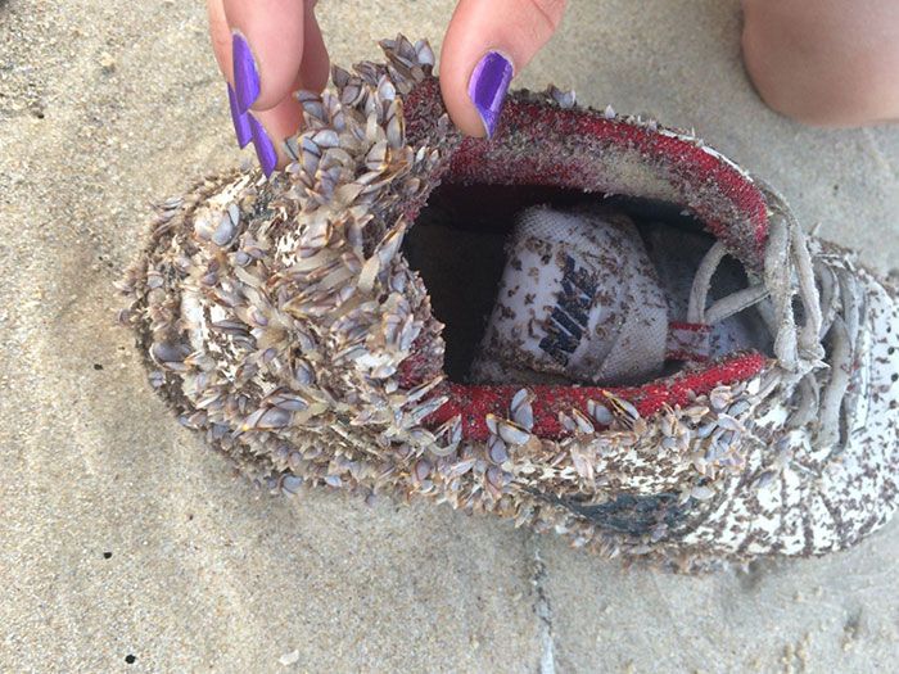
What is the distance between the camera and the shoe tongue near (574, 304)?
36.7 centimetres.
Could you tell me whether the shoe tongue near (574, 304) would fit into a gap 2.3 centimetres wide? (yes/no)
No.
